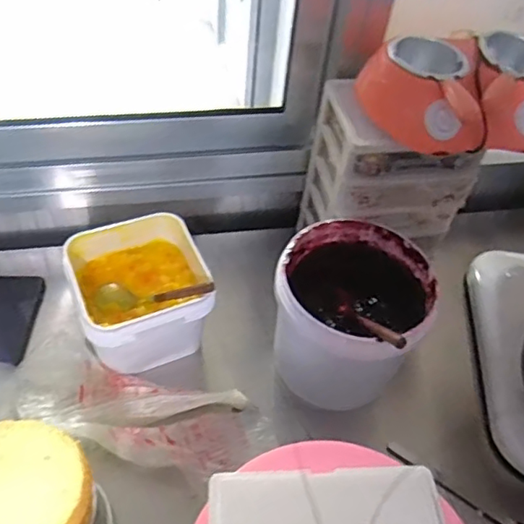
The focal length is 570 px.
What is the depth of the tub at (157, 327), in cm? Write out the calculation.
Edges: (120, 221), (163, 365)
True size ≈ 20.7 cm
Size in the image = √((163 - 120)² + (365 - 221)²) = 150 px
Depth = focal length · true size / size in the image = 570 · 20.7 / 150 = 78.7 cm
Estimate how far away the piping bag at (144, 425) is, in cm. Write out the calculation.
Edges: (18, 388), (267, 445)
True size ≈ 32.1 cm
Size in the image = √((267 - 18)² + (445 - 388)²) = 255 px
Depth = focal length · true size / size in the image = 570 · 32.1 / 255 = 71.8 cm
